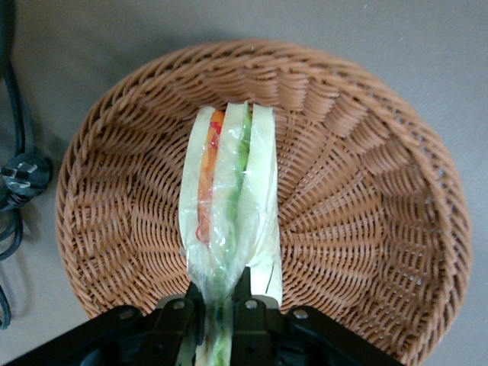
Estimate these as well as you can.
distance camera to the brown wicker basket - 23.0 cm
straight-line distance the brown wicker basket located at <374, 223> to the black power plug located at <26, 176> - 29.1 cm
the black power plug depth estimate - 25.1 cm
